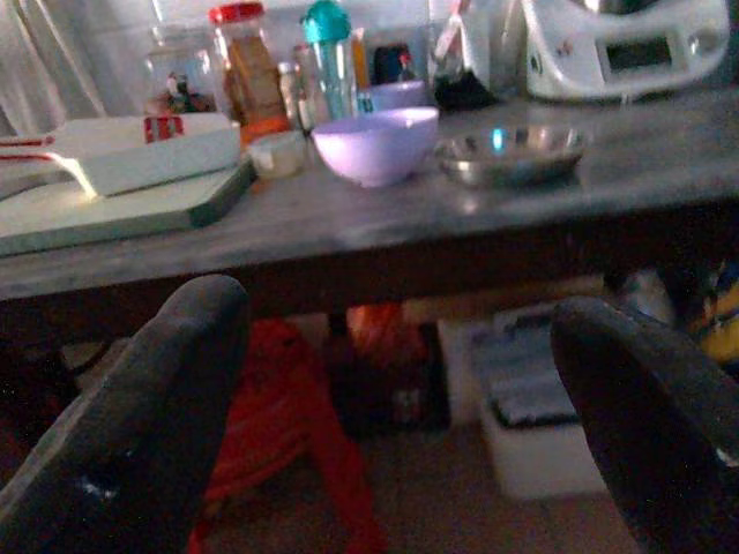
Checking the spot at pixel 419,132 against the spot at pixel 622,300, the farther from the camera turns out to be the spot at pixel 622,300.
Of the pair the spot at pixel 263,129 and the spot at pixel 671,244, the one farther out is the spot at pixel 263,129.
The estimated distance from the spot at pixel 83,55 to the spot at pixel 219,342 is 109 centimeters.
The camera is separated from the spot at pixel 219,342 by 8 centimeters.
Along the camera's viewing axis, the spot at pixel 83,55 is 92 centimeters out.
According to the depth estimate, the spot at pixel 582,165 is 47 centimeters from the camera.
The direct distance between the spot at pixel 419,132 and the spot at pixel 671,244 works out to 24 centimeters.
